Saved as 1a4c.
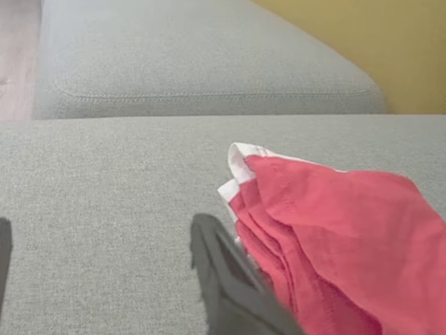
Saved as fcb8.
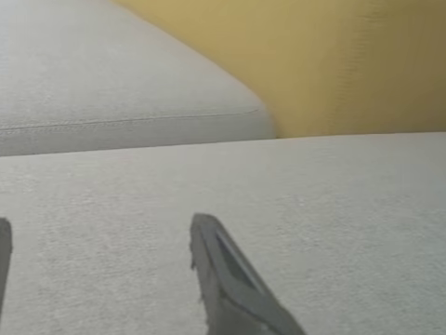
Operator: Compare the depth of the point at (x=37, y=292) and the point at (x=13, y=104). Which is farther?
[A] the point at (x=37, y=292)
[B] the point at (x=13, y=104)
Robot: B
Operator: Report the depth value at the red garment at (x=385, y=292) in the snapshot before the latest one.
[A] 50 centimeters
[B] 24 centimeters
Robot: B
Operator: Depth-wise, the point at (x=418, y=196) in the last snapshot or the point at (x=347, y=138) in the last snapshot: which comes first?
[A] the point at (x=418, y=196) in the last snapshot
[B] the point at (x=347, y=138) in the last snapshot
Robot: A
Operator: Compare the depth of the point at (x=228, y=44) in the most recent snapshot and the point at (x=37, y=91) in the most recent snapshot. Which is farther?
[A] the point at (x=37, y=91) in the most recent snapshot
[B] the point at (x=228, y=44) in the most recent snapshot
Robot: B
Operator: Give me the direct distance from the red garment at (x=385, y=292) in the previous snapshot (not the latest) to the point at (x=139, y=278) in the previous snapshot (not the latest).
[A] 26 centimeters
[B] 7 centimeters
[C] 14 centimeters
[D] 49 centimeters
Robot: C
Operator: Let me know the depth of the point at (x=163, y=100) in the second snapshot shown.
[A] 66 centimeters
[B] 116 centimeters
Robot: A
